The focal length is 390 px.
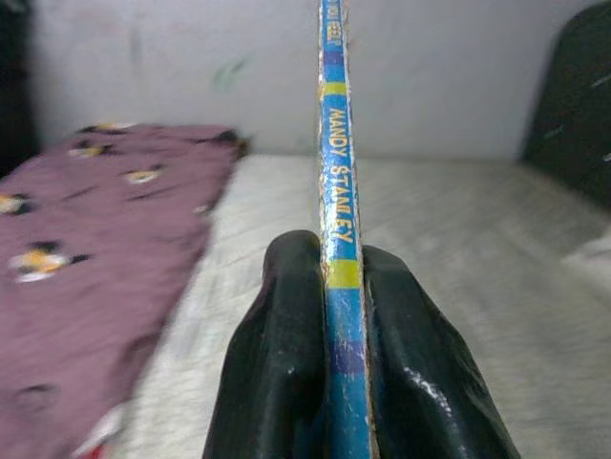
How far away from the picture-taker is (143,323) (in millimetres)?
601

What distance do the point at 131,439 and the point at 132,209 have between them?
601 mm

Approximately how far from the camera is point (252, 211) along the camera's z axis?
40.63 inches

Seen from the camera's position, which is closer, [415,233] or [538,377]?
[538,377]

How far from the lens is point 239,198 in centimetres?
110.6

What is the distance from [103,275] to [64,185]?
48.3 centimetres

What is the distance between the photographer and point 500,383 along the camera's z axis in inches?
22.27

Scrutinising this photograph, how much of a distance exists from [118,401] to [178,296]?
0.230m

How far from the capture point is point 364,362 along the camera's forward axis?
67 millimetres

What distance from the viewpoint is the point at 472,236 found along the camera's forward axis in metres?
0.968

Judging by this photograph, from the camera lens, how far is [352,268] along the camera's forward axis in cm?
7.8

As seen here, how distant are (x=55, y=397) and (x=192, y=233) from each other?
43.3cm

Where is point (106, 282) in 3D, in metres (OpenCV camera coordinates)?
(-0.358, 0.097, 0.701)

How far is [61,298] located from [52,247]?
19.5cm

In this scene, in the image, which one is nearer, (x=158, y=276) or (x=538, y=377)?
(x=538, y=377)

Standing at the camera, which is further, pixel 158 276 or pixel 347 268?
pixel 158 276

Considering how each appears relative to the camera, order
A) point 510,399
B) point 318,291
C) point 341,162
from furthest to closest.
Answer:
point 510,399, point 341,162, point 318,291

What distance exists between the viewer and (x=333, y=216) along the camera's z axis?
0.282 ft

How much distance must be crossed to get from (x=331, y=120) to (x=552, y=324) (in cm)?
76.2

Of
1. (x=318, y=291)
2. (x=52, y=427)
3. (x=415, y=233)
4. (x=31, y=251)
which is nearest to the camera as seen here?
(x=318, y=291)

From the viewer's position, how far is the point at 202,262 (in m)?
0.809

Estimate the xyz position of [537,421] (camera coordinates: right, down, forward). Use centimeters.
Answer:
(30.7, 25.4, 51.3)

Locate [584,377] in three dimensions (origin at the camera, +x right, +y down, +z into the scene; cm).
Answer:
(42.2, 22.4, 58.7)
